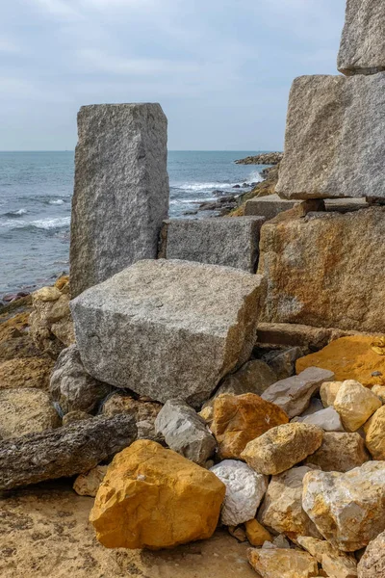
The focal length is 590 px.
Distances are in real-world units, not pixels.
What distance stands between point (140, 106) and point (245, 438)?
277 centimetres

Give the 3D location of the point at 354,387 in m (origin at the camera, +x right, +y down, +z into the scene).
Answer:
(0.77, 0.47, 2.82)

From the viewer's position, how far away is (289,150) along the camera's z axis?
12.0 ft

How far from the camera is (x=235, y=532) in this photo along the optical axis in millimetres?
2482

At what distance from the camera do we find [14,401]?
3.70 meters

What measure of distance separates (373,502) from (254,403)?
0.81 metres

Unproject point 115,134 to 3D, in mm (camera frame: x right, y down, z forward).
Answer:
(-587, -1185, 4539)

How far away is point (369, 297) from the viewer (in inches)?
144

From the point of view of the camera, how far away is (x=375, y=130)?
3379mm

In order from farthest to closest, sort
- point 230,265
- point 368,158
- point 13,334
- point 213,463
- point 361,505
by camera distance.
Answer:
point 13,334, point 230,265, point 368,158, point 213,463, point 361,505

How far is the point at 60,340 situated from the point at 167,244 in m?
1.22

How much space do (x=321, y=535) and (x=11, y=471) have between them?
1392 millimetres

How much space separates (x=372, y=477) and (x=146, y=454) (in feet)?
3.05

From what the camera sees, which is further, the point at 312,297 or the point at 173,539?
the point at 312,297

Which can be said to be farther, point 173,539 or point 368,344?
point 368,344

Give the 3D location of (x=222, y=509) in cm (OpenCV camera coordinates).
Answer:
(13, 93, 250)

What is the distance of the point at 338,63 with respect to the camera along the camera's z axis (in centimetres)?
354

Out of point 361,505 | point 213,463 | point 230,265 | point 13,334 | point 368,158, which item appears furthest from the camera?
point 13,334

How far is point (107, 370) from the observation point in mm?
3570

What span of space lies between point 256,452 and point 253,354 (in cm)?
126

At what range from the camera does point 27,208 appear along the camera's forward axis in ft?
95.4

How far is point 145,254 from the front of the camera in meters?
4.59

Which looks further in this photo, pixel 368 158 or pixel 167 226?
pixel 167 226
